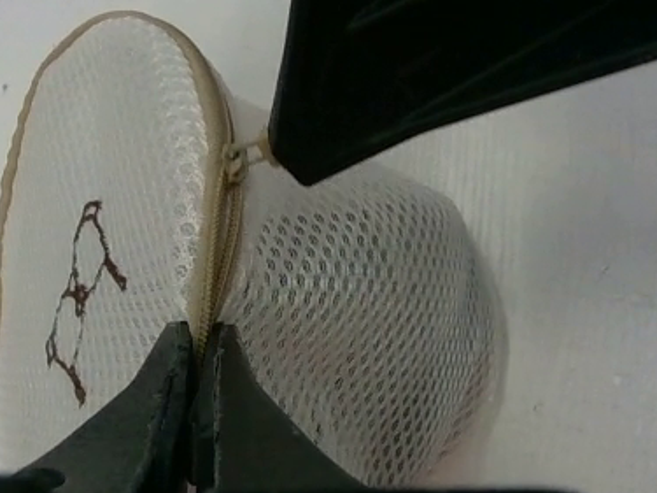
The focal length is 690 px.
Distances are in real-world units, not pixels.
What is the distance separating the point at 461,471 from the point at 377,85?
0.195 meters

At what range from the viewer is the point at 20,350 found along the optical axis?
21.9cm

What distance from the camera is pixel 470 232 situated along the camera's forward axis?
29.3cm

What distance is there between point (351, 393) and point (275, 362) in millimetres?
32

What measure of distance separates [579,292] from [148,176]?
182 millimetres

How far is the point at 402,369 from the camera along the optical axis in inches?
7.90

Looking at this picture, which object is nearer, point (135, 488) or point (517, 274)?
point (135, 488)

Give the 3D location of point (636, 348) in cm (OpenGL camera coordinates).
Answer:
(11.3, -3.7, -26.7)

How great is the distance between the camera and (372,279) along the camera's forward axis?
0.187 meters

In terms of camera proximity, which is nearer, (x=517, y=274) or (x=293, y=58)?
(x=293, y=58)

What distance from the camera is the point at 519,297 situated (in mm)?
283

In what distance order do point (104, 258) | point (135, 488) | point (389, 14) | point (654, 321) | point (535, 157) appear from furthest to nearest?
1. point (535, 157)
2. point (654, 321)
3. point (104, 258)
4. point (389, 14)
5. point (135, 488)

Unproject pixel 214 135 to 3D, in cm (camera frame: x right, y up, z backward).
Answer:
(-2.6, 2.5, -15.3)

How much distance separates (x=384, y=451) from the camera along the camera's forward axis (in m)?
0.199

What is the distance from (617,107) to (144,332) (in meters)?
0.219

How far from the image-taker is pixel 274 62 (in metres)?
0.340

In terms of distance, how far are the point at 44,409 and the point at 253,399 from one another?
129 millimetres

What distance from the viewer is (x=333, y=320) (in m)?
0.173

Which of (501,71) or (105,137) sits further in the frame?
(105,137)

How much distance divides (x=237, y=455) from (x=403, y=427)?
0.436 feet

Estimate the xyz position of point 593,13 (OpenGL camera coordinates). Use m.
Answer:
(0.039, 0.034, -0.103)

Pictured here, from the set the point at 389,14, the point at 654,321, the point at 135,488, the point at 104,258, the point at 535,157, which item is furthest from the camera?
the point at 535,157

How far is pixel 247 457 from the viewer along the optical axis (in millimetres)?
80
